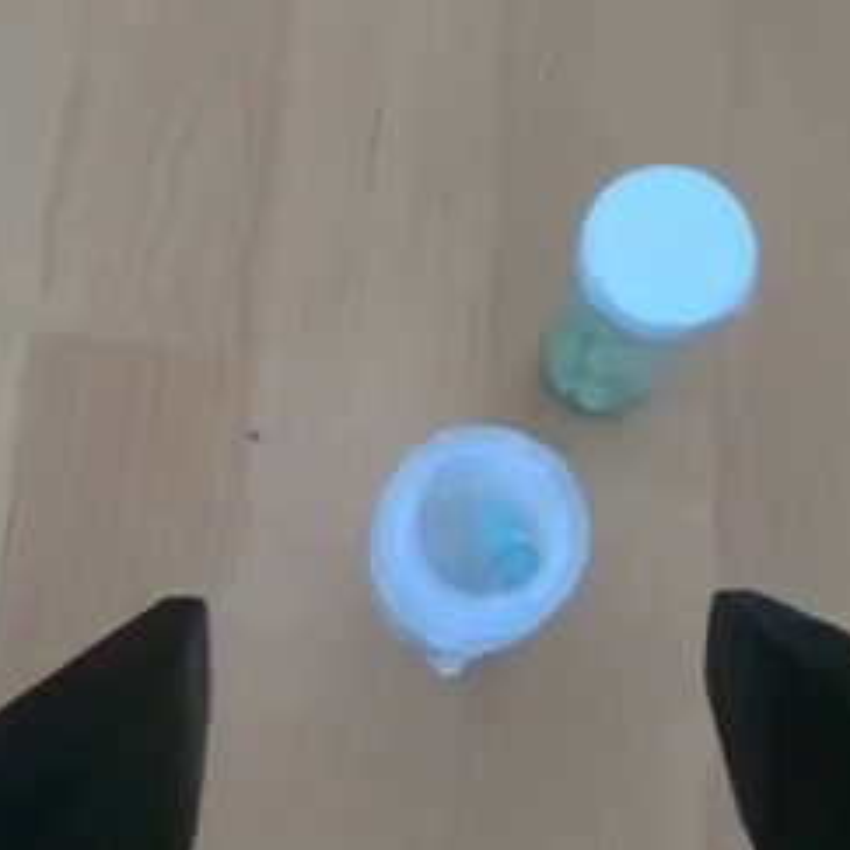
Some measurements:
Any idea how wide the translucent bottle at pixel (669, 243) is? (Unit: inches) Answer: Best guess: 0.9 in.
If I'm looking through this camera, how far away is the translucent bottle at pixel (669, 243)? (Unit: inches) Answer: Looks like 6.7 in.
